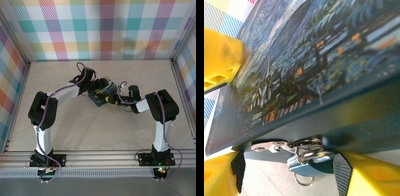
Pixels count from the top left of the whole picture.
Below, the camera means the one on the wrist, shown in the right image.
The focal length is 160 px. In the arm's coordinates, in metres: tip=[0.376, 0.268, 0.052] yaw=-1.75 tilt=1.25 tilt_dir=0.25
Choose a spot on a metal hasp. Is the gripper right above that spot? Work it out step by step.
Metal hasp: pixel (268, 145)
Going straight down, the gripper lands at: (288, 159)
Offset right in the picture: about 0.010 m (as if seen from straight overhead; perspective puts the point's pixel left of the landing spot)
Offset up in the picture: about 0.002 m
Picture right, in the arm's axes = (cos(yaw), sin(yaw)) = (cos(-1.75), sin(-1.75)) = (-0.178, -0.984)
Picture up, in the arm's axes = (-sin(yaw), cos(yaw)) = (0.984, -0.178)
Move = offset right * picture right + offset up * picture up = 0.010 * (-0.178, -0.984) + 0.002 * (0.984, -0.178) = (0.000, -0.010) m
Goal = tip + move = (0.376, 0.268) + (0.000, -0.010) = (0.376, 0.258) m
Distance to move = sqrt(0.000^2 + (-0.010)^2) = 0.010 m
Lined up (within 0.02 m)? 0.010 < 0.02, so yes
